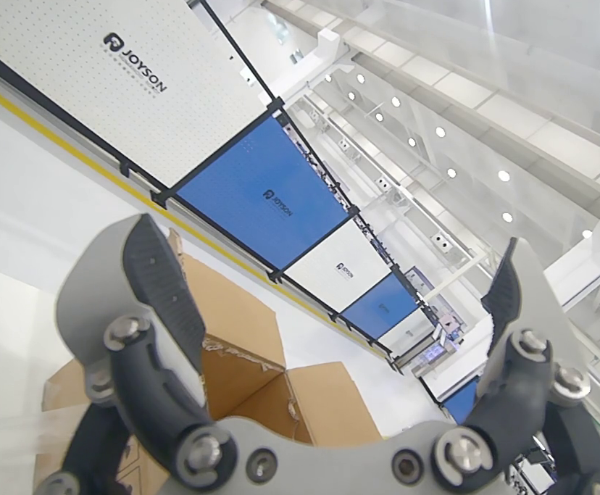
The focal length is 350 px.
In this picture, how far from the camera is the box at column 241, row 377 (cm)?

About 58.9 cm

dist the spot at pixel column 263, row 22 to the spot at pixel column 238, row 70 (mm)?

About 9507 mm

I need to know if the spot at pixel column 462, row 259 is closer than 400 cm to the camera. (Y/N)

N

